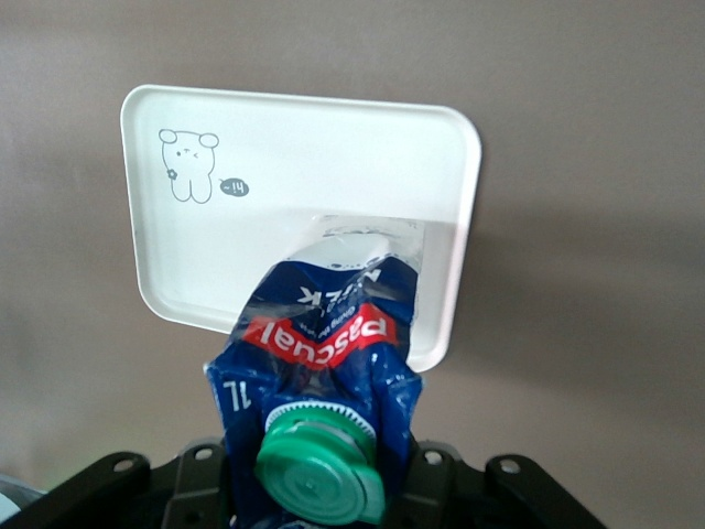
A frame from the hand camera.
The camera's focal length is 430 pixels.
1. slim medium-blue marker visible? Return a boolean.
false
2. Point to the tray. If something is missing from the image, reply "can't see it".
(297, 165)
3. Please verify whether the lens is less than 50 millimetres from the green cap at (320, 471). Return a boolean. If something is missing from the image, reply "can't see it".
false
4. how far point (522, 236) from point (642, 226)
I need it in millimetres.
I'd say 80 millimetres.
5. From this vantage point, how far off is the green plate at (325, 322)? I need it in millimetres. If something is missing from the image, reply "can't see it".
can't see it
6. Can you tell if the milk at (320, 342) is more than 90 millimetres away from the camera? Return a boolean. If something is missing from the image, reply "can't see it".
true
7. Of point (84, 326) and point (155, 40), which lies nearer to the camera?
Going with point (155, 40).
